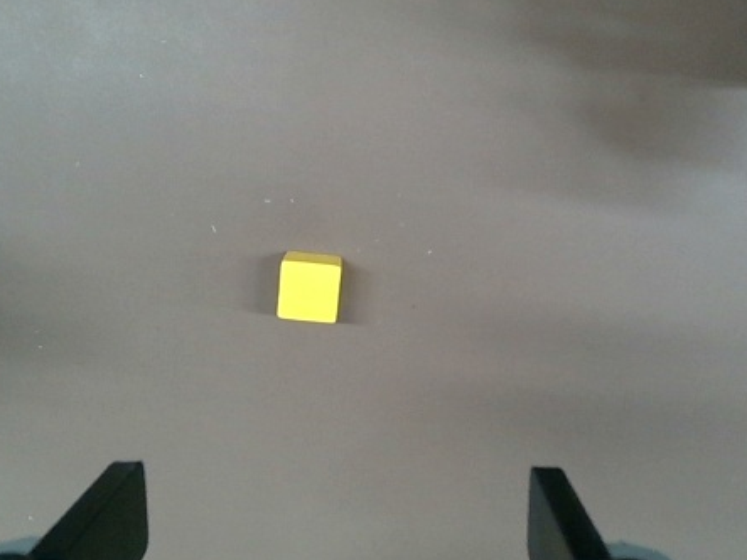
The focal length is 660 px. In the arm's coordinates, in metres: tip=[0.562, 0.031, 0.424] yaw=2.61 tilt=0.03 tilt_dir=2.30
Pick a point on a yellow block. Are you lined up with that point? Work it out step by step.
Yellow block: pixel (309, 284)
Where the gripper would land: (355, 252)
Gap right in the image ≈ -0.037 m
Gap up in the image ≈ -0.017 m
Image right, in the arm's axes = (cos(yaw), sin(yaw)) = (cos(2.61), sin(2.61)) = (-0.862, 0.507)
Image up, in the arm's axes = (-sin(yaw), cos(yaw)) = (-0.507, -0.862)
Move = gap right × image right + gap up × image up = -0.037 × (-0.862, 0.507) + (-0.017) × (-0.507, -0.862) = (0.041, -0.004) m
Target = tip + move = (0.562, 0.031) + (0.041, -0.004) = (0.603, 0.027) m
Distance to move = √(0.041² + (-0.004)²) = 0.041 m
Lined up (within 0.02 m)? 0.041 ≥ 0.02, so no
